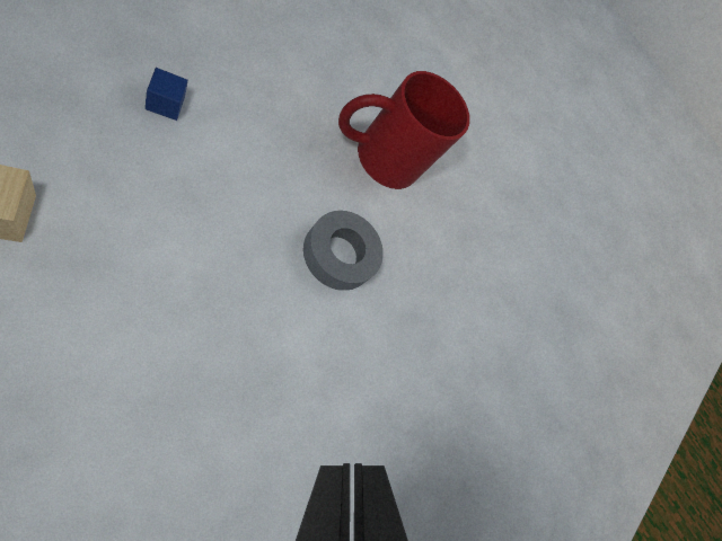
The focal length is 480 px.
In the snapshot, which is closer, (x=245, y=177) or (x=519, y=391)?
(x=245, y=177)

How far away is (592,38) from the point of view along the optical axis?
2.461ft

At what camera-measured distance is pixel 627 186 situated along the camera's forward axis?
64.6 centimetres

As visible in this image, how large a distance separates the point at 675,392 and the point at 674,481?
1128 mm

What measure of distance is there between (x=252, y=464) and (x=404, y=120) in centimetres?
28.4

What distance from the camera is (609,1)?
2.695ft

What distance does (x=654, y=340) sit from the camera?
556 mm

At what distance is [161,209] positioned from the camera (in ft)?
1.18

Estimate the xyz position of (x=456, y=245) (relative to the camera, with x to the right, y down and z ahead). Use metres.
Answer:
(0.093, -0.025, 0.475)

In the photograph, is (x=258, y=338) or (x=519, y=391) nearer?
(x=258, y=338)

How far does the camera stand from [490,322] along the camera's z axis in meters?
0.46

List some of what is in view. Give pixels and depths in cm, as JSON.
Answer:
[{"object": "cube", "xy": [166, 94], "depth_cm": 36.7}, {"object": "mug", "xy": [401, 135], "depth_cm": 40.6}]

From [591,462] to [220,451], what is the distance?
0.34 m

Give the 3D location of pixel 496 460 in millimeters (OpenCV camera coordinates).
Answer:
(115, 160, 409)

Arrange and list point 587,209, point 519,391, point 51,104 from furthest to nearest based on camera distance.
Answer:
point 587,209
point 519,391
point 51,104

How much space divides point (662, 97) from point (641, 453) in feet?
1.93

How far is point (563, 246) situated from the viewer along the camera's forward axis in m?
0.55

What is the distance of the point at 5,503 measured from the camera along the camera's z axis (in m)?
0.26
